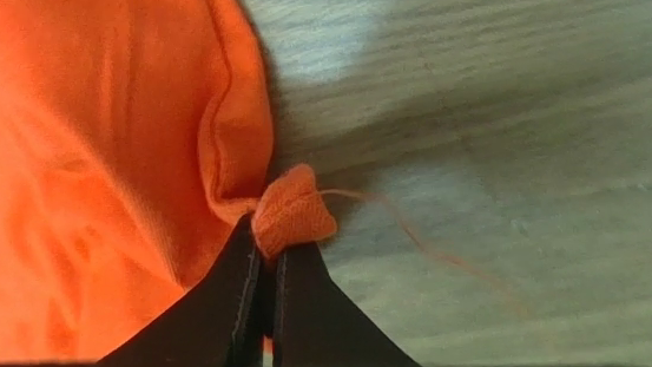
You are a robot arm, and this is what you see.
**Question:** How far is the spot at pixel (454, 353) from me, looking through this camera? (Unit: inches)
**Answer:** Close to 7.4 in.

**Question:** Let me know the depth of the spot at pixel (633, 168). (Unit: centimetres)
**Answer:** 14.9 cm from the camera.

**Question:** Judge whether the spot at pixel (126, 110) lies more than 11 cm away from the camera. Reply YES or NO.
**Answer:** YES.

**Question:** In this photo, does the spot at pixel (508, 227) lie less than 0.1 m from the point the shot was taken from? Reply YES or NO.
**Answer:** NO.

